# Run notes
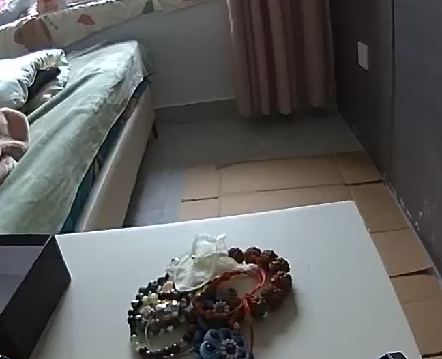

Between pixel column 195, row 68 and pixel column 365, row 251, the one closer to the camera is pixel column 365, row 251.
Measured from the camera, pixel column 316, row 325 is 324 millimetres away.
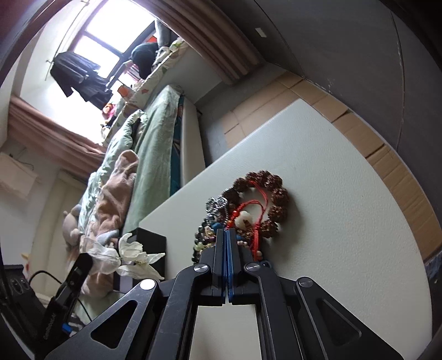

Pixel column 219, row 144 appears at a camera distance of 1131 millimetres.
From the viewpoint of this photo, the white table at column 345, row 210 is 125 millimetres away.
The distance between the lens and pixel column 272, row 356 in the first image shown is 304 millimetres.
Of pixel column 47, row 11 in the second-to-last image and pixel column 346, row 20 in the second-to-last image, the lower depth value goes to pixel column 346, row 20 in the second-to-last image.
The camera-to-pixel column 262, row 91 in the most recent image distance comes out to 1082 millimetres.
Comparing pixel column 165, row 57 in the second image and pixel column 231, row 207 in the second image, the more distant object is pixel column 165, row 57 in the second image.
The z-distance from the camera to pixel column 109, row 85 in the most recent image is 1244 millimetres.
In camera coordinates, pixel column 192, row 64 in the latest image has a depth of 1241 millimetres.
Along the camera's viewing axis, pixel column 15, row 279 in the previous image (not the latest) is 418 millimetres out.
